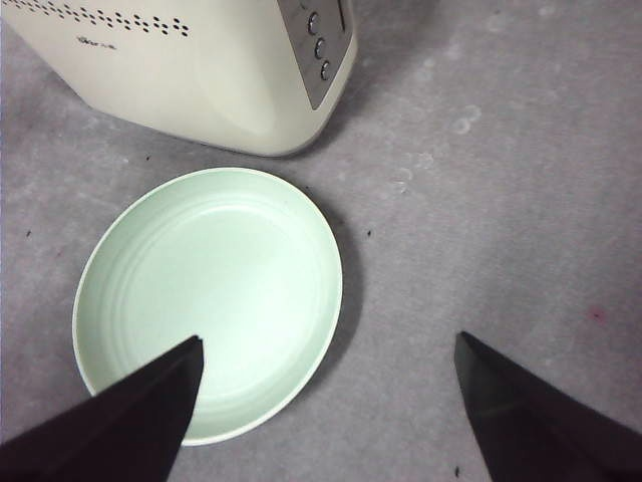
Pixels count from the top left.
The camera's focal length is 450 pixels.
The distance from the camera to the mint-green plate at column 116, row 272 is 35 centimeters.
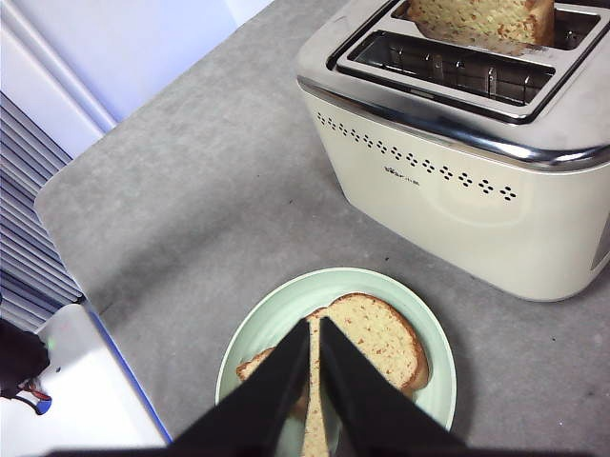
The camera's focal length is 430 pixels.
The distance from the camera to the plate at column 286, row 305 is 41 centimeters.
